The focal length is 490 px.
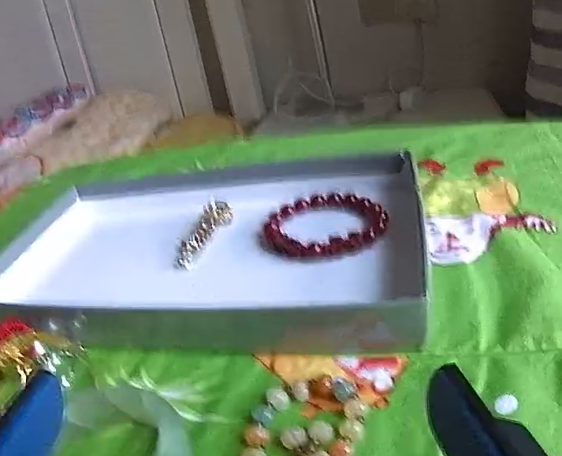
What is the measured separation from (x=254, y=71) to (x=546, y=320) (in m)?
1.002

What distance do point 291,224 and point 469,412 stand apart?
258 millimetres

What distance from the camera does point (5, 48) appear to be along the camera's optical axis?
117.9cm

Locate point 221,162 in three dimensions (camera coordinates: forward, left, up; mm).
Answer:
(469, 58, 64)

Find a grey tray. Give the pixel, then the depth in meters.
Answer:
(198, 325), 0.233 meters

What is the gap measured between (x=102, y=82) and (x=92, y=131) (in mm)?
280

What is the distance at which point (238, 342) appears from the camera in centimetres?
23.5

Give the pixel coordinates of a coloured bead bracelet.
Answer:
[303, 448]

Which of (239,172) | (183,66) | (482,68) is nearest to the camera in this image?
(239,172)

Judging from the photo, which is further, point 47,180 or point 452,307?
point 47,180

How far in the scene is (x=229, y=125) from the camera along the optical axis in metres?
1.088

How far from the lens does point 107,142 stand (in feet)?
3.173

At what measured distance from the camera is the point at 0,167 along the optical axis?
912 millimetres

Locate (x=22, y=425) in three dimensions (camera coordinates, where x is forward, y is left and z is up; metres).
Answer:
(0.078, 0.049, -0.038)

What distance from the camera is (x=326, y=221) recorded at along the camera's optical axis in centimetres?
33.4

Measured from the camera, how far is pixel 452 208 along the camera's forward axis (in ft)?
1.065

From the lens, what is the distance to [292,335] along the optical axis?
22.5 centimetres

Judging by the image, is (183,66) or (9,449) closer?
(9,449)

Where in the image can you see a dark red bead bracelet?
(324, 223)

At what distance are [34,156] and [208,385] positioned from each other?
86.1 cm

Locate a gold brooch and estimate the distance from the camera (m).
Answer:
(202, 235), 0.342 m
